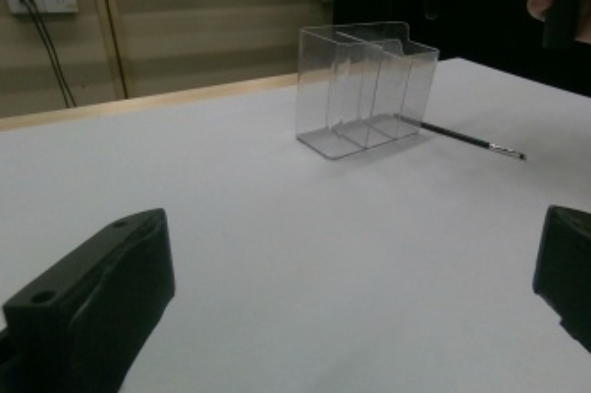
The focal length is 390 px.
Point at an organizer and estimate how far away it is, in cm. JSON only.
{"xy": [365, 68], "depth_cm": 31.0}
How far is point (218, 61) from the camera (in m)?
1.544
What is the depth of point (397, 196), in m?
0.303
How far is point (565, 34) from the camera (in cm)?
31.9
